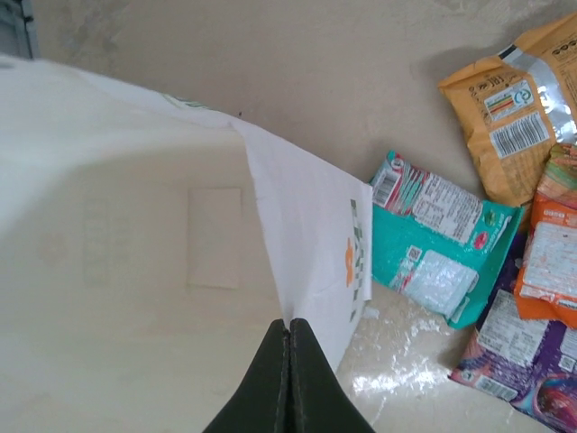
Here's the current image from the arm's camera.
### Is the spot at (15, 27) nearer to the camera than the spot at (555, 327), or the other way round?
spot at (555, 327)

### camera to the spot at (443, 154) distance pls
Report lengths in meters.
0.370

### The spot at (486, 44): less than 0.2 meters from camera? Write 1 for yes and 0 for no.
0

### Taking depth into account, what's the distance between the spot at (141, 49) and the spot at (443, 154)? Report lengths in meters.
0.362

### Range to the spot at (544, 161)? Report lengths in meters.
0.340

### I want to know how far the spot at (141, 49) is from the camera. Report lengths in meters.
0.410

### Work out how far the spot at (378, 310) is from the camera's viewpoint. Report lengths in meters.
0.381

